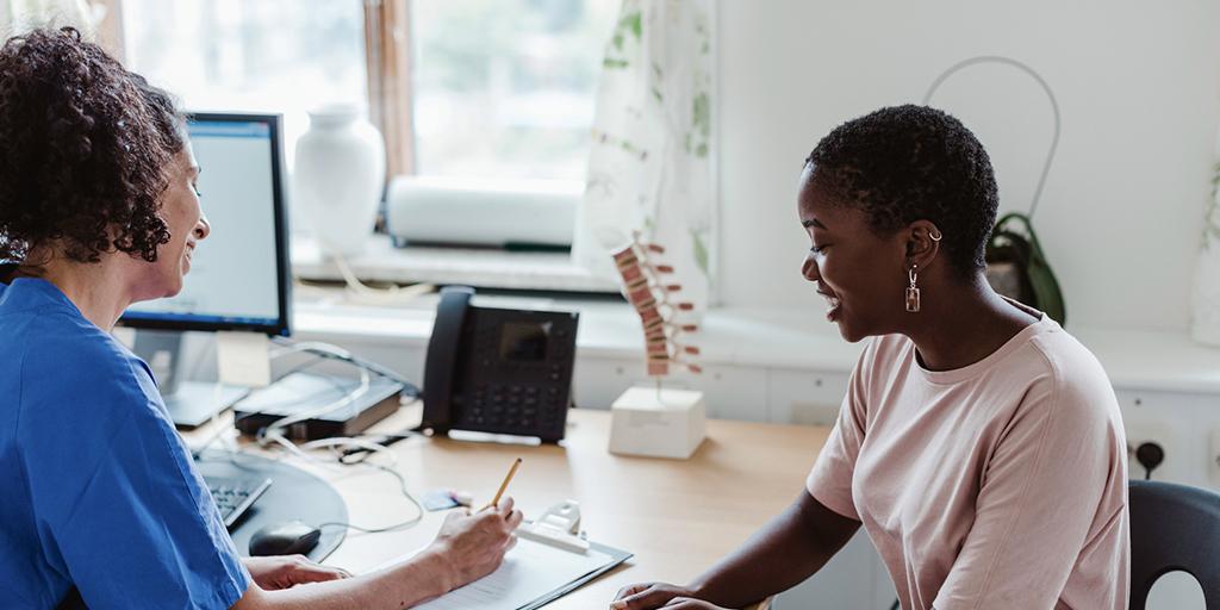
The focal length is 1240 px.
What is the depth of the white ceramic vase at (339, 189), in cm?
248.4
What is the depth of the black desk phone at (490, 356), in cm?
197.5
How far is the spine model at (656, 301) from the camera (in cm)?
192.1
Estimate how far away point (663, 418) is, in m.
1.900
